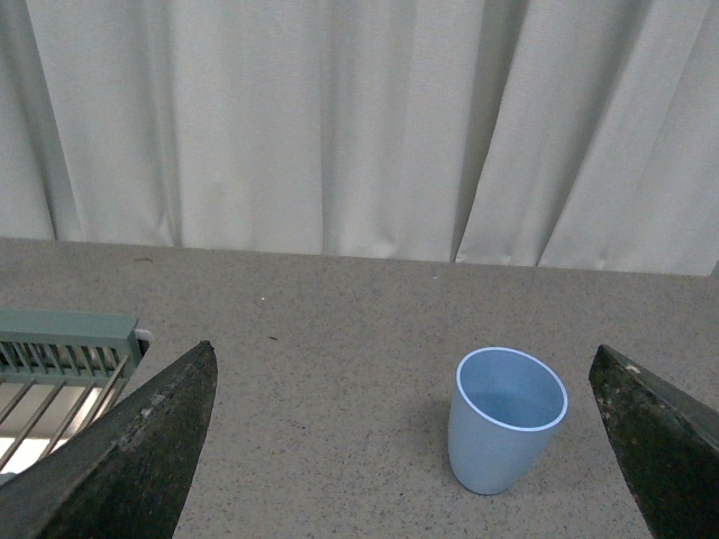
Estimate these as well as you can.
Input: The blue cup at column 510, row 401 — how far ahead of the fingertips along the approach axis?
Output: Around 19.2 centimeters.
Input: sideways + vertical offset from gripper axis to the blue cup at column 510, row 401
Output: Right: 11.7 centimeters; down: 20.6 centimeters.
